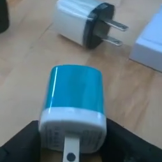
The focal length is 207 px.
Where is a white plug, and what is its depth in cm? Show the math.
Location: (80, 20)
Edges: (80, 45), (97, 0)
Apparent size = sqrt((97 - 80)^2 + (45 - 0)^2) = 48 px
Real size: about 3.6 cm
Depth = focal length * real size / apparent size = 207 * 3.6 / 48 = 15.5 cm
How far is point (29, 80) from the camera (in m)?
0.15
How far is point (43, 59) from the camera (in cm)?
15.9
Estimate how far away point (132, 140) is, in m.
0.08
